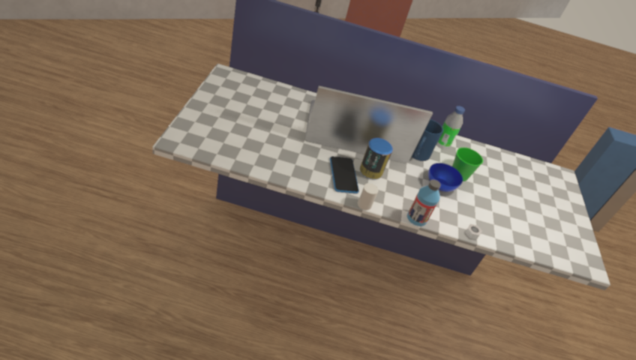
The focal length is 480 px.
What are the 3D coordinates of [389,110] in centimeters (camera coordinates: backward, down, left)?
(-141.7, -20.4, -21.0)

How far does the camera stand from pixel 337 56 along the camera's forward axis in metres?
1.860

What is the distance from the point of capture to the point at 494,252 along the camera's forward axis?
4.511 feet

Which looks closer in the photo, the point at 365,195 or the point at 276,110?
the point at 365,195

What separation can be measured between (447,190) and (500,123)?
1.967ft

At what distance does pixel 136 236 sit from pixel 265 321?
727 mm

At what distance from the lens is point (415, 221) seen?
136.4 cm

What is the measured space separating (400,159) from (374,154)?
178 mm

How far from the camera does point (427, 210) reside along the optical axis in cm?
132.7

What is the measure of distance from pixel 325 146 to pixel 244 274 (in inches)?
36.40

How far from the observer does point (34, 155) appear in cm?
245.5

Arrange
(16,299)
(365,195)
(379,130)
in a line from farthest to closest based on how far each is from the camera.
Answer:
(16,299), (379,130), (365,195)

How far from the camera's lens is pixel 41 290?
1.945 m

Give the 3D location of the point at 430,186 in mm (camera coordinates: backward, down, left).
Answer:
(-1296, 17, -303)

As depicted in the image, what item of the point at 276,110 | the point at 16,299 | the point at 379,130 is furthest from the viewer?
the point at 16,299

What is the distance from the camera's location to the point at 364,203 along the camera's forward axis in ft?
4.453

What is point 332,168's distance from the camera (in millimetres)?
1463

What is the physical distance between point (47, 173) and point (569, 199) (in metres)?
2.316

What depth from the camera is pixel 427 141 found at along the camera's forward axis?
1.542 meters

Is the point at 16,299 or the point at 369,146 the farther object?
the point at 16,299

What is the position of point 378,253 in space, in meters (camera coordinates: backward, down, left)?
(-2.469, 0.378, -0.309)

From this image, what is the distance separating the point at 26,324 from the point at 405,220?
4.908 ft

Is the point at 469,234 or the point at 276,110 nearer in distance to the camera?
the point at 469,234
